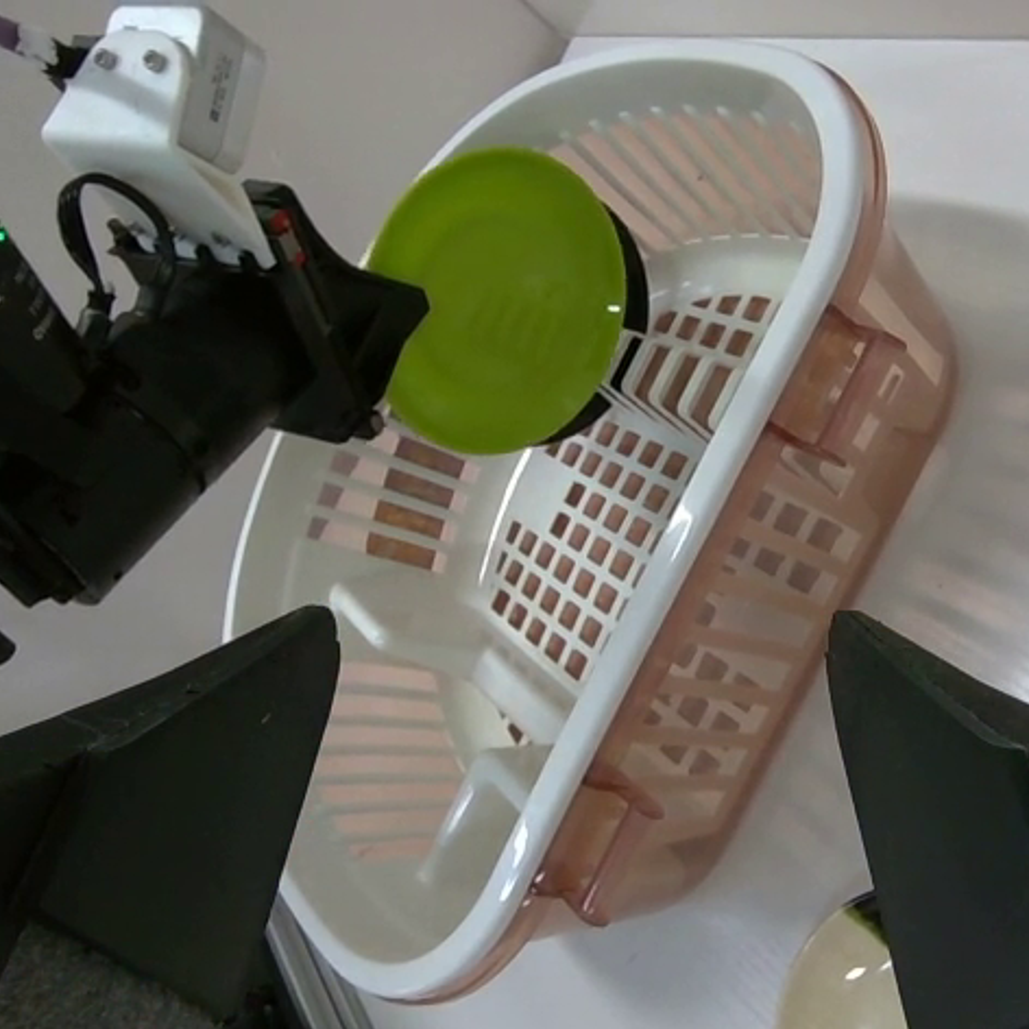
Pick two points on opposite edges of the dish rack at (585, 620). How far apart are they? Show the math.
True span ~ 38.1 cm
Opposite edges: (331, 959), (808, 62)
Span in the image = sqrt((808 - 331)**2 + (959 - 62)**2) = 1016 px
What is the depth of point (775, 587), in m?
0.337
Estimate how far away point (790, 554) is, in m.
0.333
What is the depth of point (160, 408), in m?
0.268
